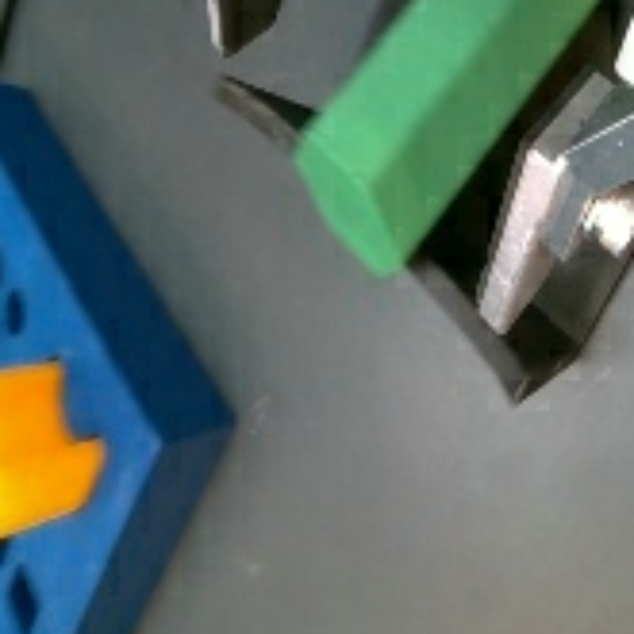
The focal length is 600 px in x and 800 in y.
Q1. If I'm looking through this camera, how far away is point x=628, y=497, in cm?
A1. 20.2 cm or so.

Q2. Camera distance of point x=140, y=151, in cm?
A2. Point x=140, y=151 sits about 32.5 cm away.

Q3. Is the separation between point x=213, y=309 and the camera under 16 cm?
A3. No.

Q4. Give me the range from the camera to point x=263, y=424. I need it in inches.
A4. Somewhere near 11.3 in.

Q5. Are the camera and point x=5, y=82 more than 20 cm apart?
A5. Yes.

